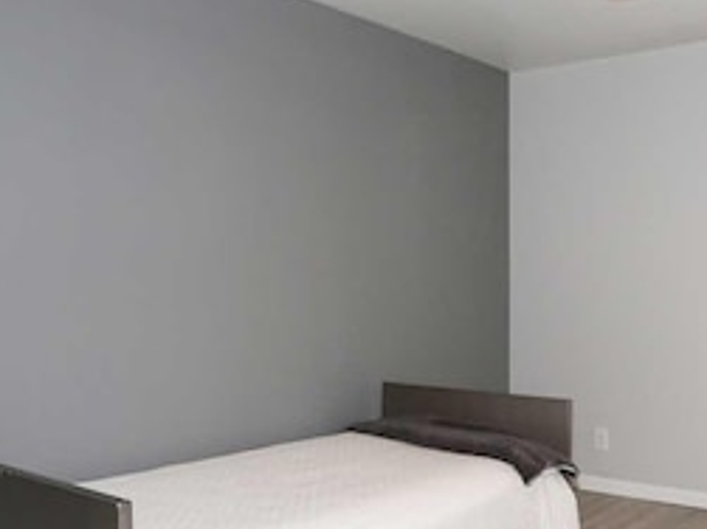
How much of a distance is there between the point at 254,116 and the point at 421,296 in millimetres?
1394

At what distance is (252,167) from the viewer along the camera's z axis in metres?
3.83

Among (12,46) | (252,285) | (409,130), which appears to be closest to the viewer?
(12,46)

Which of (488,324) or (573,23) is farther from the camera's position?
(488,324)

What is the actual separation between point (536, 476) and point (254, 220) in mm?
1667

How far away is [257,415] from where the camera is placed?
3.83 m

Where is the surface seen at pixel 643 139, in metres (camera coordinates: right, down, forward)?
(1.70, -0.73, 4.65)

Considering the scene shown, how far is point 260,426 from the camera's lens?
151 inches

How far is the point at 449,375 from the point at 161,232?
1.97 metres

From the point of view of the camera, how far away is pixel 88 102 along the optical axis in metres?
3.32

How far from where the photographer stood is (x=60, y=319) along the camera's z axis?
10.6 feet

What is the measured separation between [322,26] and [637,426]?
9.20ft

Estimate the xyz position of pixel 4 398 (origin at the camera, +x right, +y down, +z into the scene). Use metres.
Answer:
(-1.16, 0.46, 3.08)

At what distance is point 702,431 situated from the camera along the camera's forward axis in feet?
14.3

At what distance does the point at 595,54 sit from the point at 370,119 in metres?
1.48

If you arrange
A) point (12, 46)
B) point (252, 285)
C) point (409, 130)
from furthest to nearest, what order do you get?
point (409, 130), point (252, 285), point (12, 46)

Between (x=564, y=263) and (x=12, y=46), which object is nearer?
(x=12, y=46)

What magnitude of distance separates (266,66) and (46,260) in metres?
1.32

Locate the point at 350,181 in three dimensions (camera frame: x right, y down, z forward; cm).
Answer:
(1, -42, 425)

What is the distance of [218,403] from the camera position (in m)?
3.68

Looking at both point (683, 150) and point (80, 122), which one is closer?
point (80, 122)

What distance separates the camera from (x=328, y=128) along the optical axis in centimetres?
414

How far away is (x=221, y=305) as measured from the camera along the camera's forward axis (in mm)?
3703
